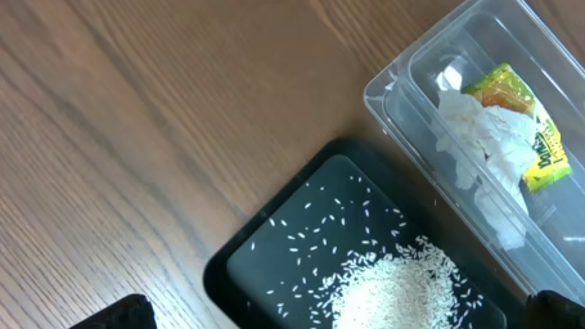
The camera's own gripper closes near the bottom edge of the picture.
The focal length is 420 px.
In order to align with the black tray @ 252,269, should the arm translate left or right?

Left

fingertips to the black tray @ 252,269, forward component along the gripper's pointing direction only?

239 mm

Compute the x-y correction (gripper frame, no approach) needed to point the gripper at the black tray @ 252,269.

79 mm left and 185 mm down

